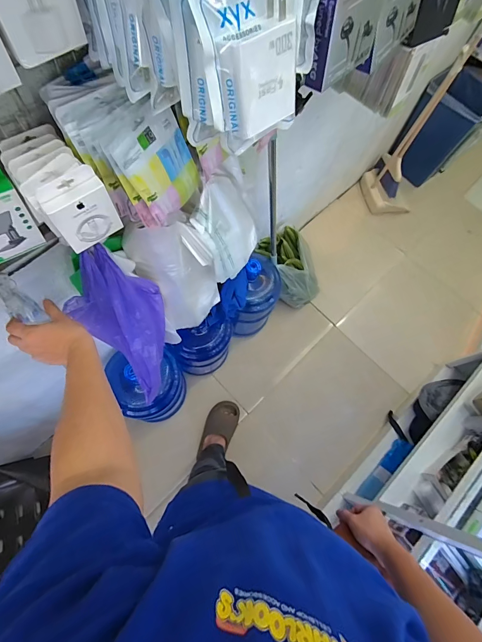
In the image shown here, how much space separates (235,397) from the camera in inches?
56.68

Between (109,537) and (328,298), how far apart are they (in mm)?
1643

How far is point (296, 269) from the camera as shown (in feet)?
4.60

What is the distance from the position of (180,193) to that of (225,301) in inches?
24.62

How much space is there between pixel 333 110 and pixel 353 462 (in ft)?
4.34

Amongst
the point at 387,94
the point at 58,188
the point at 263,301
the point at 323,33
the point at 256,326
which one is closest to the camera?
the point at 323,33

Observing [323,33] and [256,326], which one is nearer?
[323,33]

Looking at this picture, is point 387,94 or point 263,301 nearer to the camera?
point 387,94

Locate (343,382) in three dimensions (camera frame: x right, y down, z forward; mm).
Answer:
(463, 275, 1504)

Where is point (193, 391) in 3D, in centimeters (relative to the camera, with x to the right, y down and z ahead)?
(-20.3, 30.0, 142.1)

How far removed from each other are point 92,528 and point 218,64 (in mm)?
338

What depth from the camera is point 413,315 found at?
5.483 ft

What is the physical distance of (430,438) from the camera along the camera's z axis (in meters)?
1.13

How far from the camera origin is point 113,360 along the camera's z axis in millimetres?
1077

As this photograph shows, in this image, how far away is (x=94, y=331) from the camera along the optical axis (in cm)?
71.7

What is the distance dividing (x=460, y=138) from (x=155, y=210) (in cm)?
180.5

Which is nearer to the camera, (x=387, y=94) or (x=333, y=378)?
(x=387, y=94)

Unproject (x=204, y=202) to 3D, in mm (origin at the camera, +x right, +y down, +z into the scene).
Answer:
(-76, -244, 663)

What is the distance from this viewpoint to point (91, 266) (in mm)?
575

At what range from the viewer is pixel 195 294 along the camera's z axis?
2.674ft

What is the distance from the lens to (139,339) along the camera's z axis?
70.3 cm

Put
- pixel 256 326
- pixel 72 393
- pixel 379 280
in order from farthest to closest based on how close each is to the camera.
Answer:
1. pixel 379 280
2. pixel 256 326
3. pixel 72 393

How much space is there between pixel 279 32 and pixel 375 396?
58.61 inches
